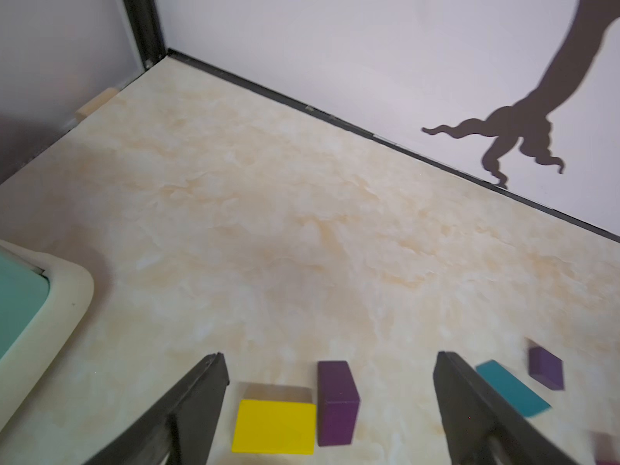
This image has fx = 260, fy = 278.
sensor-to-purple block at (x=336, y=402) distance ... 205 mm
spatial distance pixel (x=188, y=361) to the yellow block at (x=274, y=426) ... 85 mm
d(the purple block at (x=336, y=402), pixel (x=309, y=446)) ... 34 mm
